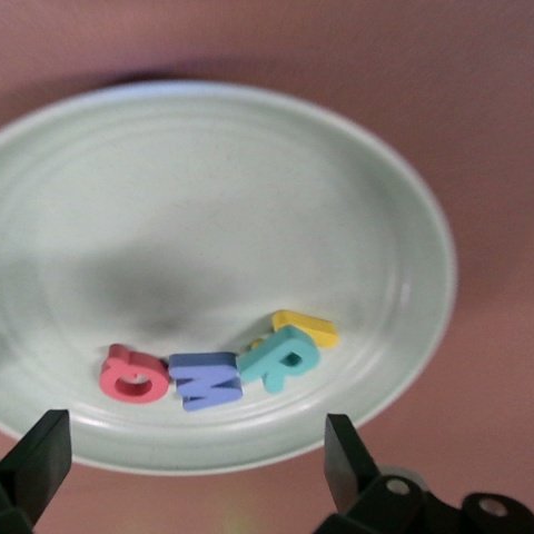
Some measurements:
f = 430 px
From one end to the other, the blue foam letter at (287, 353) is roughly 34 millimeters.
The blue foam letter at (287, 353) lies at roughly 186 millimeters from the camera.
